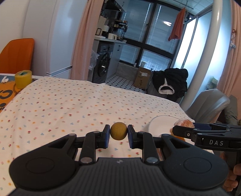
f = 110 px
Relative to the camera, the surface at (152, 60) sits at a depth of 2.578m.
The flowered tabletop @ (75, 105) sits 0.321m from the camera.
Of the surface at (158, 10) and the small round yellow-brown fruit @ (118, 133), the camera is farther from the surface at (158, 10).
Looking through the camera, the surface at (94, 70) is about 1.611m away.
The camera is separated from the surface at (118, 128) by 0.140m.
From the surface at (211, 76) to the small round yellow-brown fruit @ (118, 133) it is 1.423m.
For the surface at (211, 76) versus the surface at (167, 146), the deeper object is the surface at (211, 76).
The direct distance between the surface at (118, 128) and the surface at (53, 57) works out to 0.900m.
